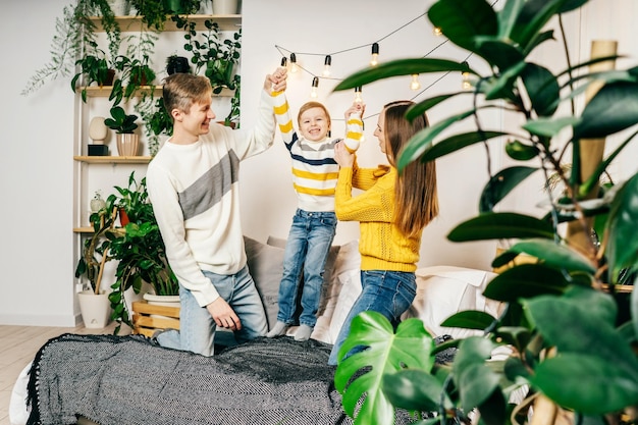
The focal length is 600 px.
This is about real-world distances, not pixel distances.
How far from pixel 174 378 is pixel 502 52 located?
6.45 ft

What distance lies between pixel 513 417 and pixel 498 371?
127 mm

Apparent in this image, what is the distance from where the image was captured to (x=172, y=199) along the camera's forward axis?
8.71 feet

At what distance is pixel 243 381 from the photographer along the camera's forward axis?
7.00 feet

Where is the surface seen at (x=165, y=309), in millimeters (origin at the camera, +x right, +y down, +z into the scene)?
(-915, 577, 3564)

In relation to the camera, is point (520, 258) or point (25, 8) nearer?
point (520, 258)

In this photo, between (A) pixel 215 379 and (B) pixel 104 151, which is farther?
(B) pixel 104 151

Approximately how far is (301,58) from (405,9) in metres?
0.73

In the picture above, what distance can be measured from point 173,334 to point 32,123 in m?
2.94

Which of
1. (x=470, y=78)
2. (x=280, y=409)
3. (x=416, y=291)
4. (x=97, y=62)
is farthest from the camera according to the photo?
(x=97, y=62)

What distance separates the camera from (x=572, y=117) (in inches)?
18.3

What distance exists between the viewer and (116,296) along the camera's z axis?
416 cm

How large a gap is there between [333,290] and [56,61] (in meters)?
3.11

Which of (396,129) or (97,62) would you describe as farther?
(97,62)

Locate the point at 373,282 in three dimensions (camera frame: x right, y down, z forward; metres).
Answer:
(0.22, 0.28, 2.42)

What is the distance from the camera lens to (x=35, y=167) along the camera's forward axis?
4914mm

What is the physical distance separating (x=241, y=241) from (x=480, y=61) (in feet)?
6.67

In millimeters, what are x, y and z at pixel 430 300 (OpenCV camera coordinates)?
(492, 386, 2635)

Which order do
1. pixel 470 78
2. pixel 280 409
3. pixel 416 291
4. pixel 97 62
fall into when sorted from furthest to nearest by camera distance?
pixel 97 62, pixel 470 78, pixel 416 291, pixel 280 409

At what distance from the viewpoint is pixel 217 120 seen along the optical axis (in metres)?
4.96

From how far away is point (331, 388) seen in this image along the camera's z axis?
2.08 m

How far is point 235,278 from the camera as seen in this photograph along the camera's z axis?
2.86 metres

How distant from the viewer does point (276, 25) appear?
3.85 meters
